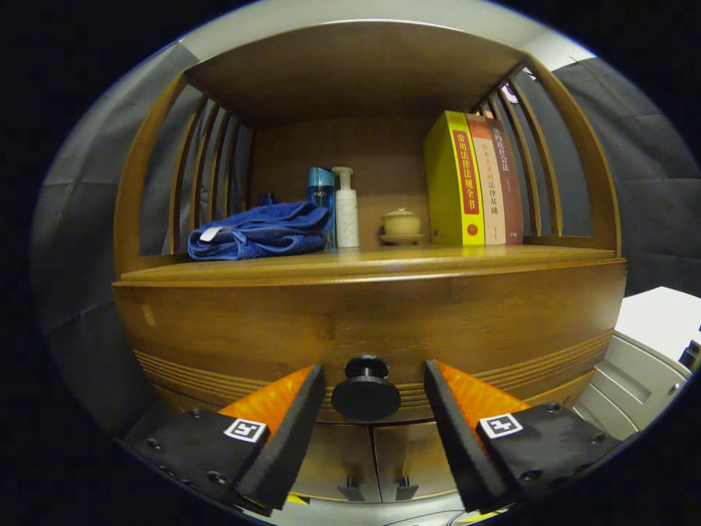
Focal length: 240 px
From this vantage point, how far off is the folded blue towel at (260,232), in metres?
0.279 metres
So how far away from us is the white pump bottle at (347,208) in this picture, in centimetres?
49.7 centimetres
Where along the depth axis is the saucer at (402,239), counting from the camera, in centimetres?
46.3 centimetres
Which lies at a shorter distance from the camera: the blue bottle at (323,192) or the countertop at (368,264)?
The countertop
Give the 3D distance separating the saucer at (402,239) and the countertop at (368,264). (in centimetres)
31.4 centimetres
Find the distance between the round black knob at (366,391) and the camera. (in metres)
0.130 metres
